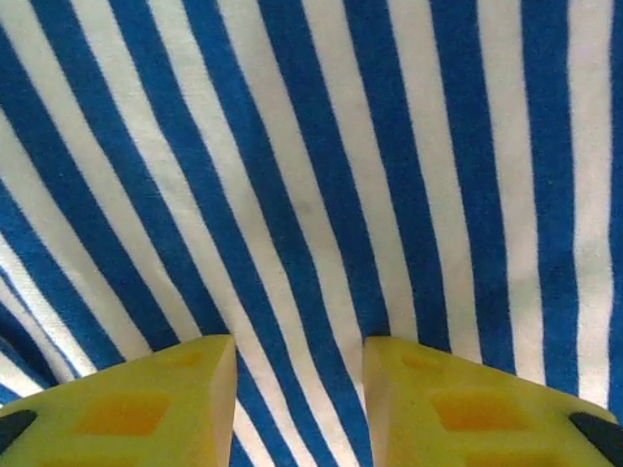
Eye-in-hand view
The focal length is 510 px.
In the plane perpendicular to the gripper's axis, the tool must move to align with the striped cloth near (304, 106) by 0.000 meters right and 0.050 meters up.
